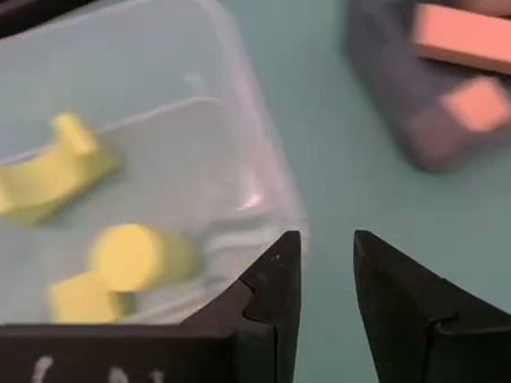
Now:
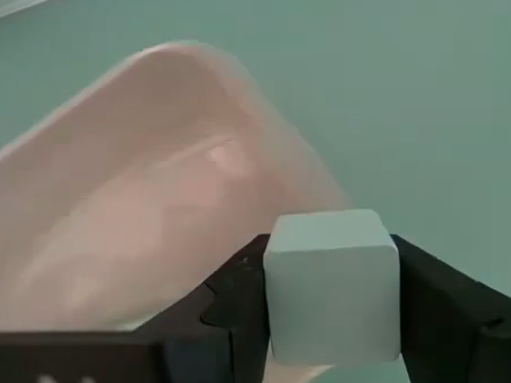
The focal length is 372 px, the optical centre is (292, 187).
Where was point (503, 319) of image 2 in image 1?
on the gripper
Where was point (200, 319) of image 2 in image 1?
on the gripper
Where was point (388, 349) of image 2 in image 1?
moved
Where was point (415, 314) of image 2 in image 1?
on the gripper
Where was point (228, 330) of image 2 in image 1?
on the gripper
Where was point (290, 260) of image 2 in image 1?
moved
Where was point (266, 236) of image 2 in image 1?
on the gripper
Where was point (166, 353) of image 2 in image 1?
on the gripper
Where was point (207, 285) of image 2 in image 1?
on the gripper
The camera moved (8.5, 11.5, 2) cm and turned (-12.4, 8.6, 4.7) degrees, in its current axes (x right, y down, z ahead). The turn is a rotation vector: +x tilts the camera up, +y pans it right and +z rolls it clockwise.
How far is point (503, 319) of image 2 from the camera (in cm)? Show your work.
Match in image 1: it moves with the camera, so can't triangulate
Depth by eye: about 5.8 cm
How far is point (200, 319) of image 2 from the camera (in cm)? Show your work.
Match in image 1: it moves with the camera, so can't triangulate
Depth by eye: about 5.9 cm
